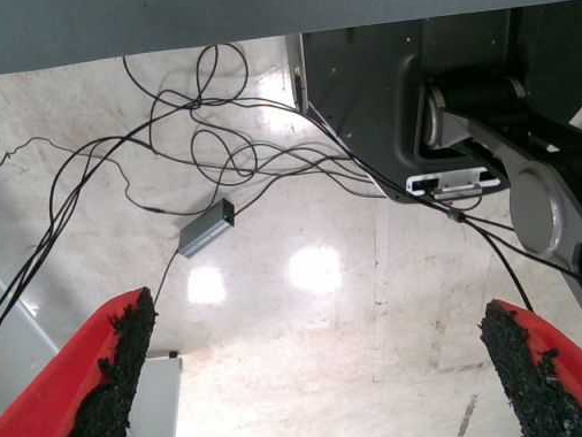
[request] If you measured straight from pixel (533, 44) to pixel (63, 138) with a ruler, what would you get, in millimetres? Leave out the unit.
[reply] 1168
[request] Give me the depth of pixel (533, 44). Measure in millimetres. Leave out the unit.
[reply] 845
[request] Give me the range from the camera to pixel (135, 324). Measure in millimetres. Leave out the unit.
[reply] 88
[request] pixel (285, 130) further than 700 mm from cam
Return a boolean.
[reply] true
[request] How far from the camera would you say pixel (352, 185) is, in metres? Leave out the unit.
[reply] 1.442
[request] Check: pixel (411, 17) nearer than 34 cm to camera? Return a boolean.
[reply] true
